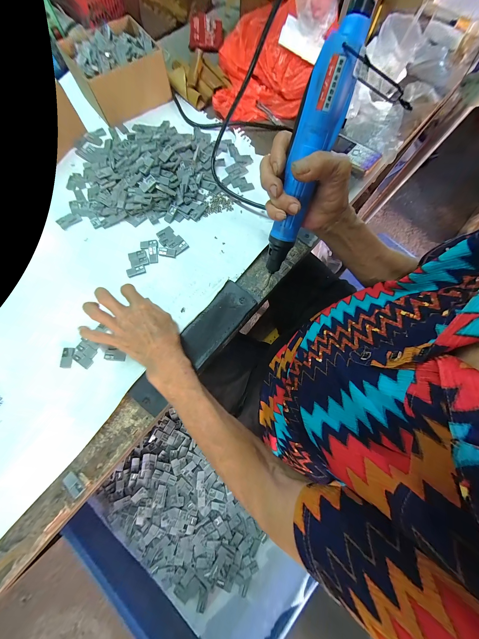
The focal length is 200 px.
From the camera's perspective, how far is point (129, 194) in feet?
1.144

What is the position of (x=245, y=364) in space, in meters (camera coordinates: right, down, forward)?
(0.012, 0.086, 0.387)

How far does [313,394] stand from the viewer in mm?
251

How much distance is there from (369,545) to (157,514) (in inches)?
15.64

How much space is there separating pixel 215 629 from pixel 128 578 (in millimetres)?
189

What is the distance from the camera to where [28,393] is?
0.279 meters

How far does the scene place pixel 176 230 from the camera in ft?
1.160

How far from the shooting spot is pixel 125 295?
26.7cm

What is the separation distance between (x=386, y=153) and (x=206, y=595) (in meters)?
0.866

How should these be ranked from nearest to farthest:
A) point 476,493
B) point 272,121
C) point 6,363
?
1. point 476,493
2. point 6,363
3. point 272,121

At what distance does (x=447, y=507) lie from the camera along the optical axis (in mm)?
119

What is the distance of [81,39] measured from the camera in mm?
382

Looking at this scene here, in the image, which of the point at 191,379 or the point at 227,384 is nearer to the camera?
the point at 191,379

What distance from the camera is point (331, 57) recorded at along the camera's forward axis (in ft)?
0.505

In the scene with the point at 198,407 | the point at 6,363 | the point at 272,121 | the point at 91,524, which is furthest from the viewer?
the point at 272,121

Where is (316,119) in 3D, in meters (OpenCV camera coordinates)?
(0.067, -0.174, 0.177)

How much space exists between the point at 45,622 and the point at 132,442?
1133 mm

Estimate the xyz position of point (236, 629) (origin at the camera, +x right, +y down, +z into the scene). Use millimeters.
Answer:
(-5, 527, 346)

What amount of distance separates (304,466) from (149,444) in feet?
0.971

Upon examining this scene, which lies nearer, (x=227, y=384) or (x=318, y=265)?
(x=227, y=384)

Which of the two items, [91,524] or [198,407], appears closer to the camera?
[198,407]

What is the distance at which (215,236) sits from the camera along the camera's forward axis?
34.8cm

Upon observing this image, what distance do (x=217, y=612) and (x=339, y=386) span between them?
0.476 metres
